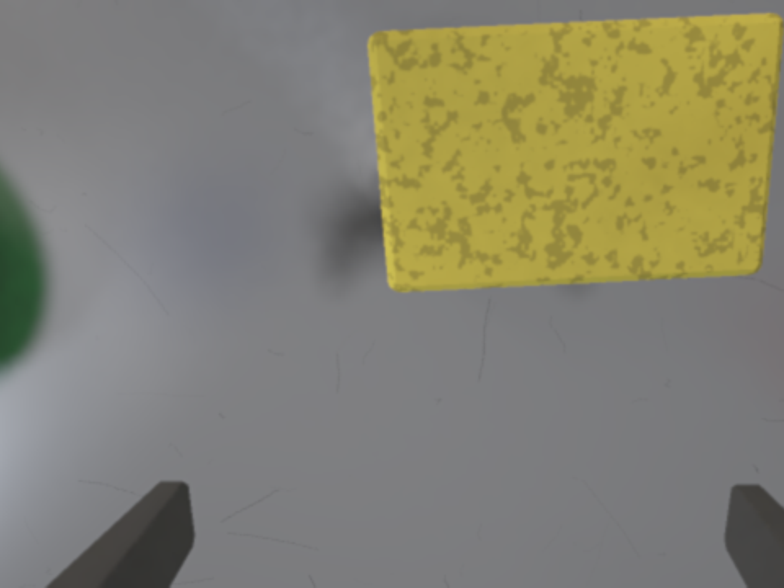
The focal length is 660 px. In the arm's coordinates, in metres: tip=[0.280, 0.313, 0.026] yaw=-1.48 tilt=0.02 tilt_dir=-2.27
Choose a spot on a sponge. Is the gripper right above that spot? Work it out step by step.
Sponge: at (575, 151)
Where the gripper would land: (458, 347)
Offset right in the image: about 0.026 m
Offset up in the image: about 0.061 m
Image right, in the arm's axes = (cos(yaw), sin(yaw)) = (cos(-1.48), sin(-1.48)) = (0.091, -0.996)
Image up, in the arm's axes = (-sin(yaw), cos(yaw)) = (0.996, 0.091)
Move = offset right * image right + offset up * image up = 0.026 * (0.091, -0.996) + 0.061 * (0.996, 0.091) = (0.063, -0.020) m
Target = tip + move = (0.280, 0.313) + (0.063, -0.020) = (0.343, 0.293) m
Distance to move = sqrt(0.063^2 + (-0.020)^2) = 0.066 m
Lined up (within 0.02 m)? 0.066 >= 0.02, so no
